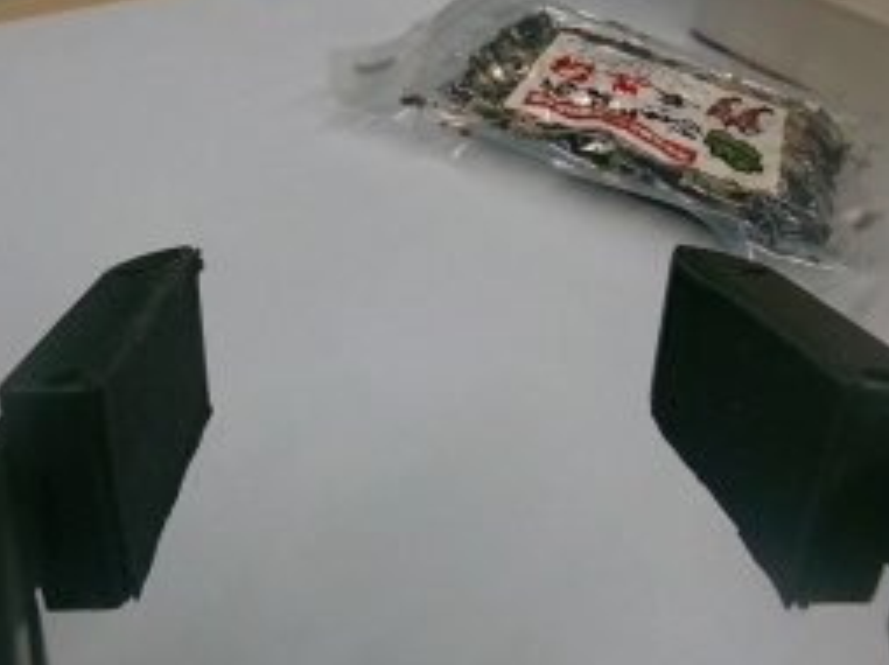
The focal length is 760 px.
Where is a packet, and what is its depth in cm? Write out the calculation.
Pixel: (523, 71)
Opposite edges: (408, 34), (885, 216)
Apparent size = √((885 - 408)² + (216 - 34)²) = 511 px
True size ≈ 23.3 cm
Distance = focal length · true size / apparent size = 760 · 23.3 / 511 = 34.7 cm
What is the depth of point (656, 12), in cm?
48.6
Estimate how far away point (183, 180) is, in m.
0.285
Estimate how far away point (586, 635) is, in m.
0.182
